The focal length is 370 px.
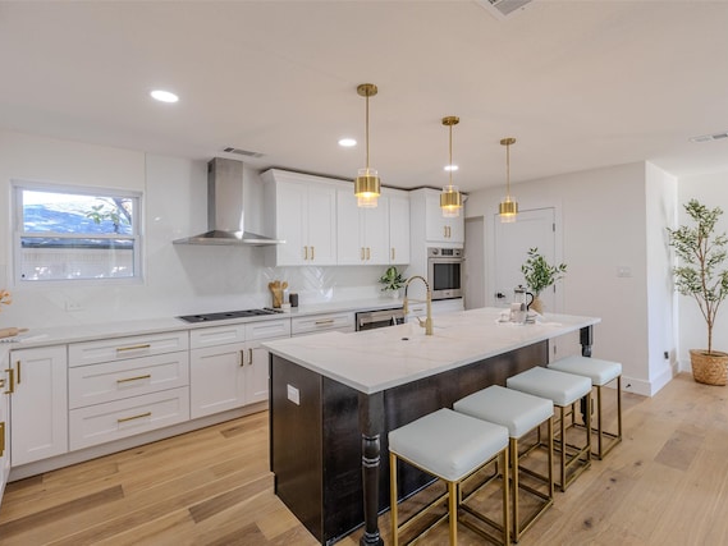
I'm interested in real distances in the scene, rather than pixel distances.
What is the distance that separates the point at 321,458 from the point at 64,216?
10.1 feet

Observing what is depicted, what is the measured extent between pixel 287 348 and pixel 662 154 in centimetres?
398

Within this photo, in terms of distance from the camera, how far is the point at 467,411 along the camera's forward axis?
204 centimetres

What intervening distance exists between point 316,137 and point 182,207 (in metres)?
1.61

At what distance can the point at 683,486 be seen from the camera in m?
2.27

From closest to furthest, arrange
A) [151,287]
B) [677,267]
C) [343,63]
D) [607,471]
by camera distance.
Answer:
[343,63] → [607,471] → [151,287] → [677,267]

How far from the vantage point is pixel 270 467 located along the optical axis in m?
2.44

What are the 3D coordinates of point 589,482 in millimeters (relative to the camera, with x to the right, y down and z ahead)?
(1444, 1345, 2343)

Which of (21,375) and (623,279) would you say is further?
(623,279)

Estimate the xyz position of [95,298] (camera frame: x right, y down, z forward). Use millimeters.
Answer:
(-2316, 222, 3316)

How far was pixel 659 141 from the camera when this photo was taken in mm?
3182

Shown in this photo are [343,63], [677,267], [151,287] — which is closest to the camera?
[343,63]

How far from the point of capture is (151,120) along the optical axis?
2.74 metres

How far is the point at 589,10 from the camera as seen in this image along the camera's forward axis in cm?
153

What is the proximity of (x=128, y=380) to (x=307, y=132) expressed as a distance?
7.82 feet

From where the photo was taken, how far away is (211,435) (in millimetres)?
3221

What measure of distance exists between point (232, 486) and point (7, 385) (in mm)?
1554

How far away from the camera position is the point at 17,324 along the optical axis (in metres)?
3.02

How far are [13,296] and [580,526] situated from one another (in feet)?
13.7

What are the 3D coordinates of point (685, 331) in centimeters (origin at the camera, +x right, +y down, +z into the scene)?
(413, 76, 466)

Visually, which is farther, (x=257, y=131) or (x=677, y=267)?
(x=677, y=267)

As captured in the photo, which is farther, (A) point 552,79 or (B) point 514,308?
(B) point 514,308

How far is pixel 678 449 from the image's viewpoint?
2715 millimetres
